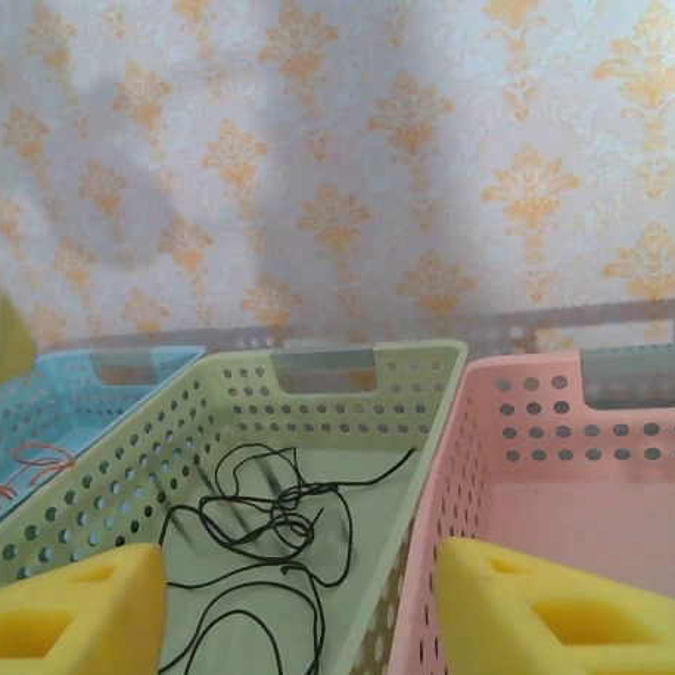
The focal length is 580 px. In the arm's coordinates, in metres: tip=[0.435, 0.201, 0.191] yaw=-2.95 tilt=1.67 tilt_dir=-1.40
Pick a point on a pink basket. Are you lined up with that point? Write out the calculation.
Pink basket: pixel (644, 444)
Spot straight below the gripper: below the image
Error right in the image: about 0.166 m
Error up in the image: about 0.203 m
Image right, in the arm's axes = (cos(yaw), sin(yaw)) = (cos(-2.95), sin(-2.95)) = (-0.982, -0.190)
Image up, in the arm's axes = (-sin(yaw), cos(yaw)) = (0.190, -0.982)
Move = error right * image right + error up * image up = 0.166 * (-0.982, -0.190) + 0.203 * (0.190, -0.982) = (-0.124, -0.231) m
Goal = tip + move = (0.435, 0.201) + (-0.124, -0.231) = (0.311, -0.030) m
Distance to move = sqrt((-0.124)^2 + (-0.231)^2) = 0.262 m
Lined up (within 0.02 m)? 0.262 >= 0.02, so no
